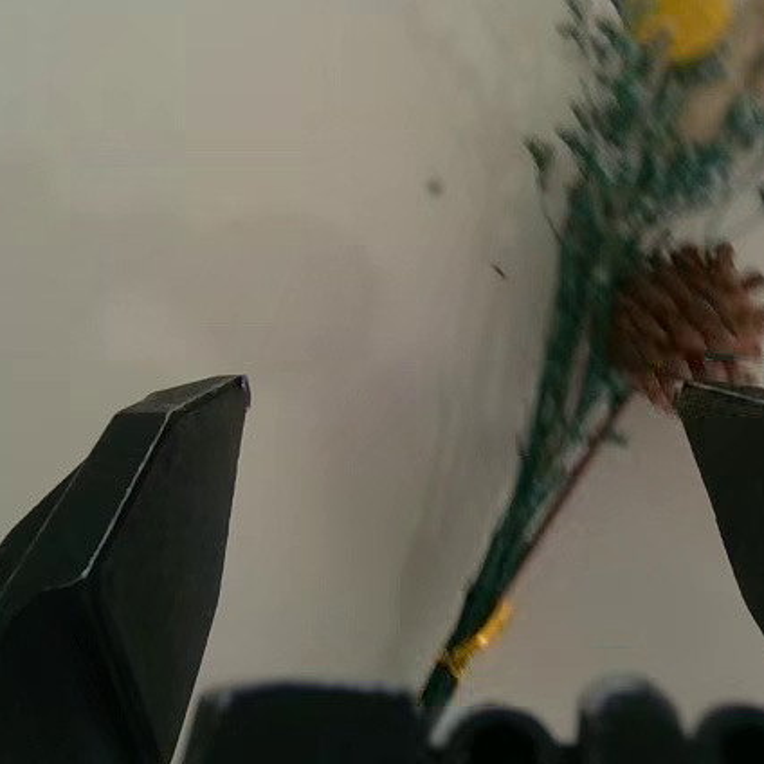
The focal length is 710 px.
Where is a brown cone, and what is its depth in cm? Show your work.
Position in the image: (687, 309)
Edge pixels: (610, 352), (756, 301)
Size in pixels = √((756 − 610)² + (352 − 301)²) = 155 px
True size ≈ 4.0 cm
Depth = focal length × true size / size in pixels = 710 × 4.0 / 155 = 18.3 cm
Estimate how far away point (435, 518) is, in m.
0.18
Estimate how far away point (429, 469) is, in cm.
18.2
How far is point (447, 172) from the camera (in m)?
0.21
